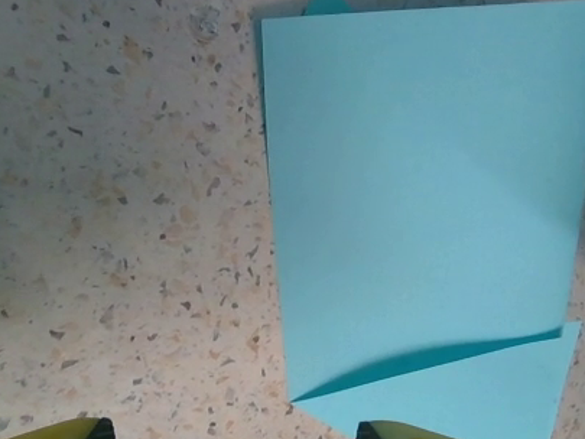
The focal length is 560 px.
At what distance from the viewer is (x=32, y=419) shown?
11.6cm

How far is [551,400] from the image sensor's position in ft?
0.759

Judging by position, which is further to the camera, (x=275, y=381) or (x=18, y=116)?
(x=275, y=381)

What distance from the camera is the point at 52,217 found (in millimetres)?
113

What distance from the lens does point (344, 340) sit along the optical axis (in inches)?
6.48

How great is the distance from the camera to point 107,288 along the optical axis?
122mm

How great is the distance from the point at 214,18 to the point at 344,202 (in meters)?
0.059

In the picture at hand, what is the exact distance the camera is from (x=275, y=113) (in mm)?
141

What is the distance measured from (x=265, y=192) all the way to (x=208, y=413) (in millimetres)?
59

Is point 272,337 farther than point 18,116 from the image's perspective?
Yes

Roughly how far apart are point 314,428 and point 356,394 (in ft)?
0.054

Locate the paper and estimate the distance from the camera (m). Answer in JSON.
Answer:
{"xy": [423, 184], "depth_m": 0.163}

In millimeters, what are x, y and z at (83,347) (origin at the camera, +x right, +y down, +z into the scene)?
(-47, 29, 121)

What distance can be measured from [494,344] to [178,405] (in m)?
0.118

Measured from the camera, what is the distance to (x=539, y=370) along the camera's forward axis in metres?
0.222

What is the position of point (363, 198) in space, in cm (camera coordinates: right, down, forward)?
(1.9, -0.6, 15.7)

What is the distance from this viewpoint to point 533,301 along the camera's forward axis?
207 millimetres

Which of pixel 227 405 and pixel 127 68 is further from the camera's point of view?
pixel 227 405
